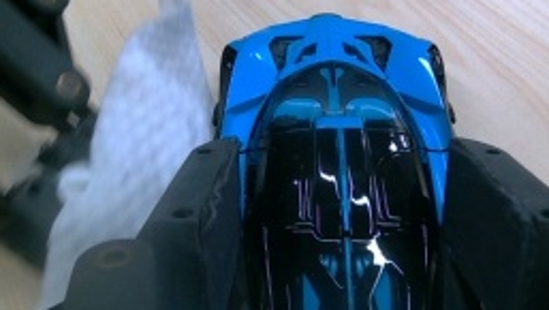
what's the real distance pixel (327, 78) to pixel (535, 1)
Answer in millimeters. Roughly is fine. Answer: 111 mm
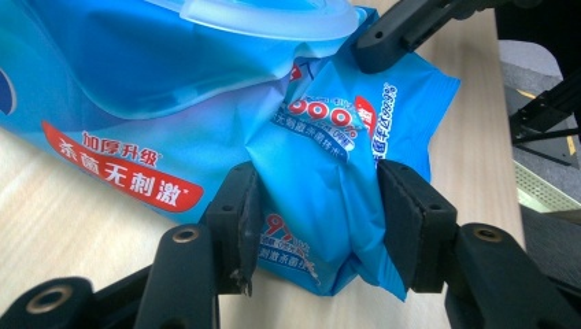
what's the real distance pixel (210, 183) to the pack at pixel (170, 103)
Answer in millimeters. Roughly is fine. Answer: 28 mm
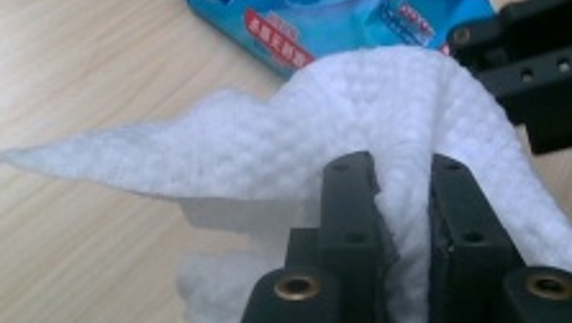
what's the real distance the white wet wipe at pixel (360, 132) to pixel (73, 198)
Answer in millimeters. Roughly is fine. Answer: 217 mm
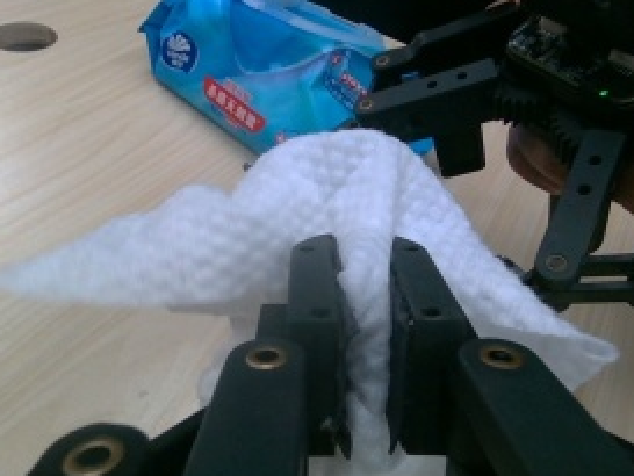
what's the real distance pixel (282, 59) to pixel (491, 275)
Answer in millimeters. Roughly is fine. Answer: 240 mm
